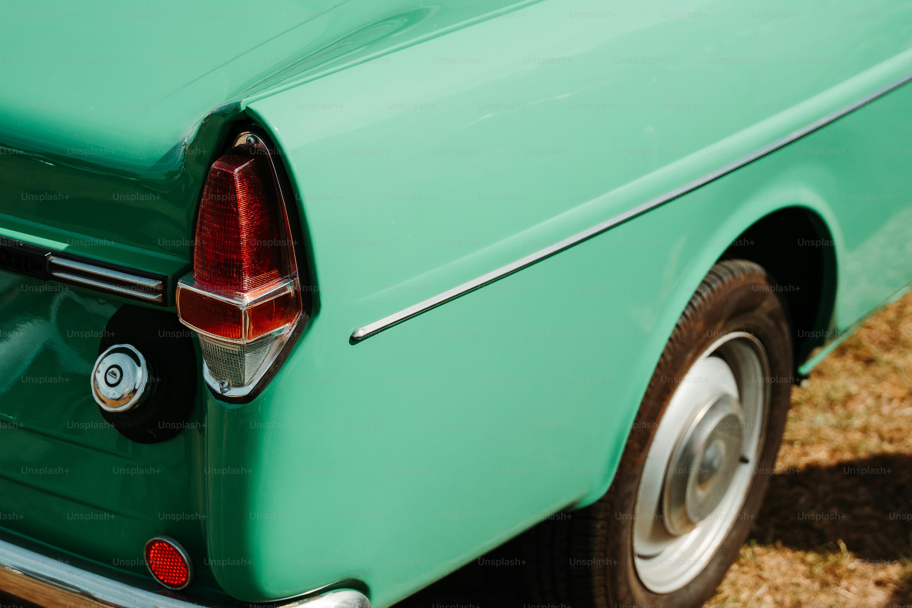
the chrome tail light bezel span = 22.7 cm
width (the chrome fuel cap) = 6.4 cm
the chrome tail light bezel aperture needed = 11.5 cm
